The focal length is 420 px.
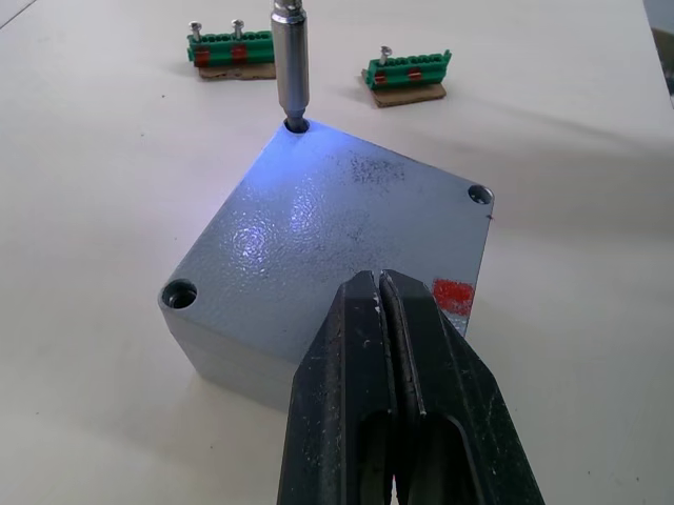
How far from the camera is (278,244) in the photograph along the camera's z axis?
103 mm

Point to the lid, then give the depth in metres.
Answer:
(347,211), 0.112 metres

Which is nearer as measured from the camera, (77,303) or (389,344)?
(389,344)

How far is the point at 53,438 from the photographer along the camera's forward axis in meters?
0.117

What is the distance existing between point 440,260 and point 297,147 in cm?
5.3

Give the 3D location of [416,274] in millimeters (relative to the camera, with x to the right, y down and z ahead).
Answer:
(20, 6, 105)

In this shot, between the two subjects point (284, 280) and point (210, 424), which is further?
point (210, 424)

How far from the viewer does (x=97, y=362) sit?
12.9cm

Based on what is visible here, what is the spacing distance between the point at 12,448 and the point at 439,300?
12.5 cm

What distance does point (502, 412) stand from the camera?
0.061 m

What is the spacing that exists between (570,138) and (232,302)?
0.682 ft

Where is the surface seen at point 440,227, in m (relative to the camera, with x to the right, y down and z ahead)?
(0.028, -0.007, 0.114)

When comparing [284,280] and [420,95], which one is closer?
[284,280]

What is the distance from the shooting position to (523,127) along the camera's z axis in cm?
22.1

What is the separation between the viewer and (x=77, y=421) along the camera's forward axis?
0.120m

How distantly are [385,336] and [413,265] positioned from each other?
37 millimetres

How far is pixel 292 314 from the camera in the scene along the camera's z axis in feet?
0.306

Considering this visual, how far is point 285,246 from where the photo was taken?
0.340 feet
